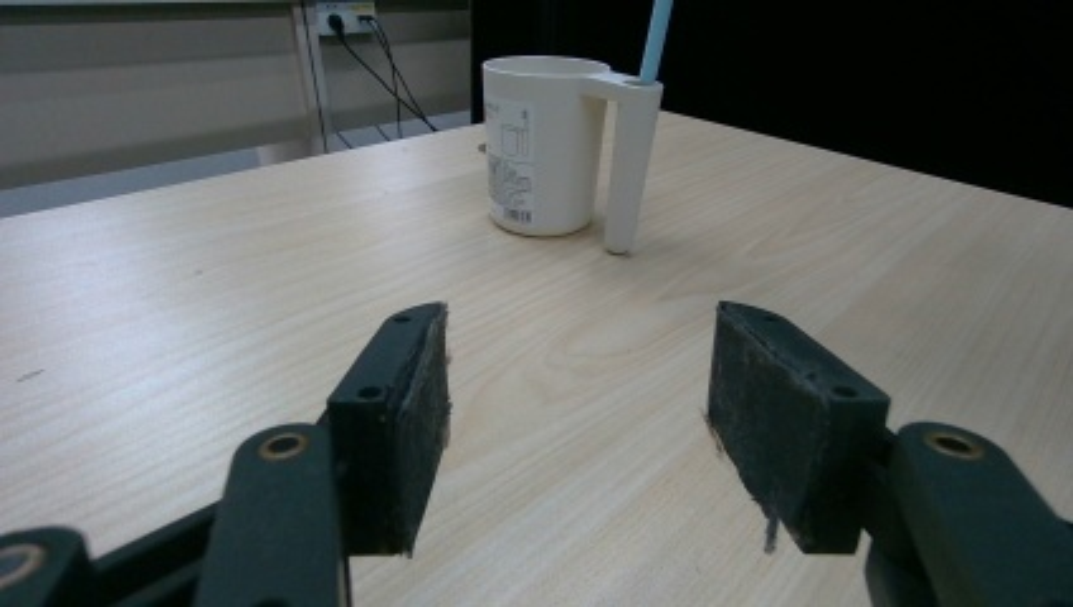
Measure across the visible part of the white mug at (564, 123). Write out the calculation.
Actual size ≈ 11.3 cm
Opposite edges: (545, 234), (576, 60)
Size in the image = sqrt((576 - 545)^2 + (234 - 60)^2) = 177 px
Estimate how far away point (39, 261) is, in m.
0.301
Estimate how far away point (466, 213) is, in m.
0.376
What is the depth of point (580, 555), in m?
0.166
